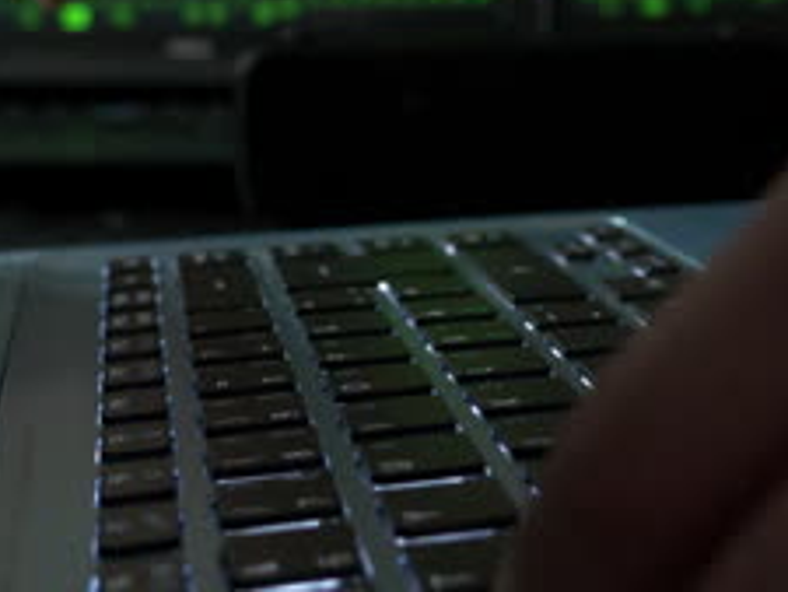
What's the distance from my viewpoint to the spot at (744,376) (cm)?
20.9 cm
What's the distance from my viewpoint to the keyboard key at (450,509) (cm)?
25.7 cm
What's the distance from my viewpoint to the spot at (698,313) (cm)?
20.9 cm
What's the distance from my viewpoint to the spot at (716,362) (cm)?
20.9 cm
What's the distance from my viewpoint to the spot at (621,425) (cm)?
21.1 cm
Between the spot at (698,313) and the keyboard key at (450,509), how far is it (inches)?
2.3 in
